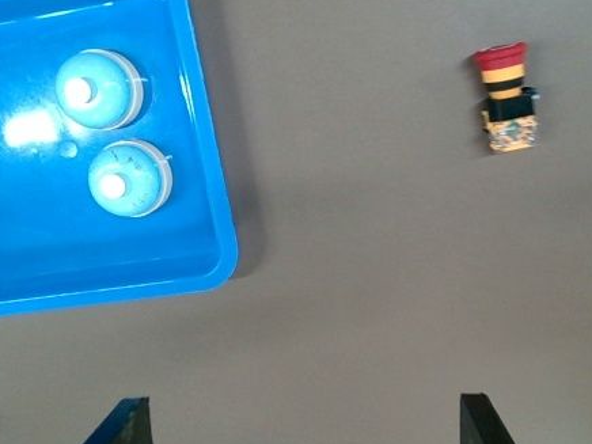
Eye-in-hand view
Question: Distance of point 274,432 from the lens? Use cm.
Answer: 51.1 cm.

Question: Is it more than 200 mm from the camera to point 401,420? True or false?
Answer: True.

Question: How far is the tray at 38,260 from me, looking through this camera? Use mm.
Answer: 496 mm.

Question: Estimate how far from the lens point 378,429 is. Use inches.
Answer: 19.4 in.

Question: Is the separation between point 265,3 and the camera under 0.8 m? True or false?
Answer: True.

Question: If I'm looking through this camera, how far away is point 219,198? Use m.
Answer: 0.423 m.

